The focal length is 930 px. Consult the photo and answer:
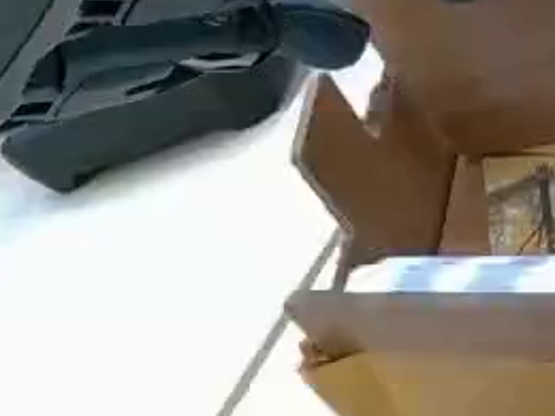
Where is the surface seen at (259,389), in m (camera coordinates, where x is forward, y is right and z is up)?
(0.294, -0.005, -0.057)

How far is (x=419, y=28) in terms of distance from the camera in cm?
21.6

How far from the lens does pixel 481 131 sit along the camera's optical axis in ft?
0.747

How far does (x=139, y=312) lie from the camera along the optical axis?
38.5cm

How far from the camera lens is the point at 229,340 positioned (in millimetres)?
327

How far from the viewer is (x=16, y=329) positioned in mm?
443

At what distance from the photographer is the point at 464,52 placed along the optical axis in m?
0.213

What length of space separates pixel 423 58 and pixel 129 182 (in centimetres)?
30.1

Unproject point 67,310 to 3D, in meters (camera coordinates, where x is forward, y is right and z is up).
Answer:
(0.427, -0.089, -0.046)

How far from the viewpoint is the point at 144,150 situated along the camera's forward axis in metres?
0.504

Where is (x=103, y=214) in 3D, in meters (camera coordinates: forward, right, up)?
(0.492, -0.083, -0.005)

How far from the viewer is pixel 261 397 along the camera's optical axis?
0.291 metres

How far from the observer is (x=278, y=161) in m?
0.416
